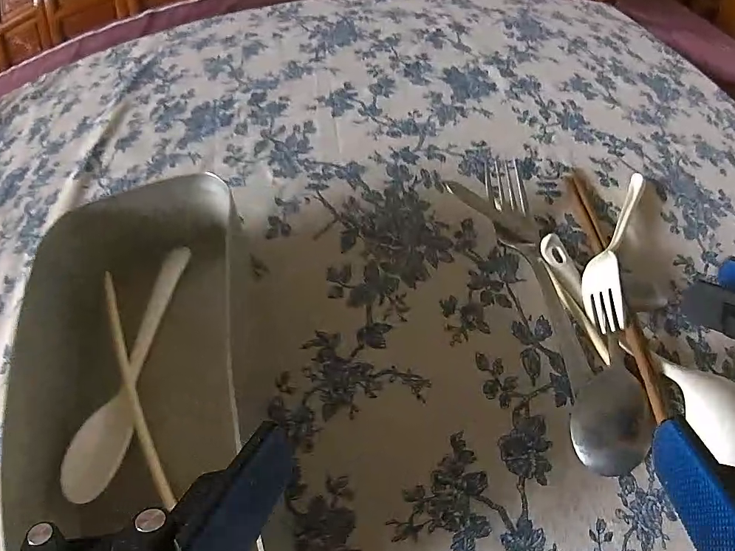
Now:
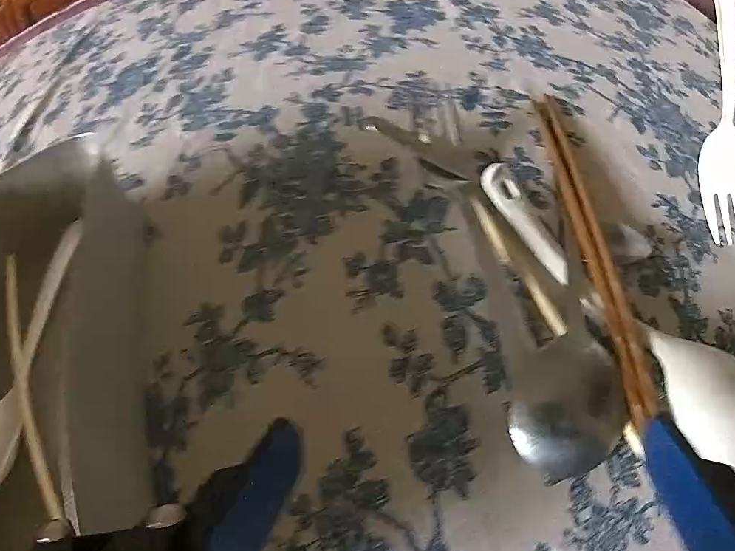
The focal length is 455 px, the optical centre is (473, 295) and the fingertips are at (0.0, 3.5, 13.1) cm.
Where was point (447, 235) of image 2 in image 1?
[519, 285]
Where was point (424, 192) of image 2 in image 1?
[499, 249]
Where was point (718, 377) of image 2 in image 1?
[725, 399]
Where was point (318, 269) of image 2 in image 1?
[418, 308]
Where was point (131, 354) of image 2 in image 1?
[258, 370]
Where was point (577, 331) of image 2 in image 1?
[622, 362]
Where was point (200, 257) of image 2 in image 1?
[310, 292]
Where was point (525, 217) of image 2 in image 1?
[573, 277]
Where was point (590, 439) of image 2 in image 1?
[627, 453]
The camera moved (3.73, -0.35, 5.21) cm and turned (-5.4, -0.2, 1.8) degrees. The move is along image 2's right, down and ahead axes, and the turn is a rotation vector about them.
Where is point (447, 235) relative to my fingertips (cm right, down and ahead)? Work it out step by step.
Same point in image 1: (519, 285)
Lens distortion: small
Without the rotation = (519, 285) rotated by (5.4, 0.2, -1.8) degrees = (520, 240)
Disparity in x = 520 - 447 = 73 px
Pixels from centre = 520 - 473 = 47 px
Depth = (focal length × move right - pixels from centre × move ahead) / disparity = (455 × 3.73 - 47 × 5.21) / 73 = (1697.15 - 244.87) / 73 = 1452.28 / 73 = 19.9 cm
Right of the camera = (x - centre x) × depth / focal length = (447 - 473) × 19.9 / 455 = -1.1 cm
Down from the camera = (y - centre y) × depth / focal length = (235 - 295) × 19.9 / 455 = -2.6 cm
From the fingertips = (right, down, depth) - fingertips = (-1.1, -2.6, 19.9) - (0.0, 3.5, 13.1) = (-1.1, -6.1, 6.8) cm
Would the fingertips close on that exact spot? no
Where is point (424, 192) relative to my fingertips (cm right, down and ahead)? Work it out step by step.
Same point in image 1: (499, 249)
Lens distortion: small
Without the rotation = (499, 249) rotated by (5.4, 0.2, -1.8) degrees = (499, 204)
Disparity in x = 499 - 424 = 75 px
Pixels from centre = 499 - 473 = 26 px
Depth = (focal length × move right - pixels from centre × move ahead) / disparity = (455 × 3.73 - 26 × 5.21) / 75 = (1697.15 - 135.46) / 75 = 1561.69 / 75 = 20.8 cm
Right of the camera = (x - centre x) × depth / focal length = (424 - 473) × 20.8 / 455 = -2.2 cm
Down from the camera = (y - centre y) × depth / focal length = (192 - 295) × 20.8 / 455 = -4.7 cm
From the fingertips = (right, down, depth) - fingertips = (-2.2, -4.7, 20.8) - (0.0, 3.5, 13.1) = (-2.2, -8.2, 7.7) cm
Would the fingertips close on that exact spot? no
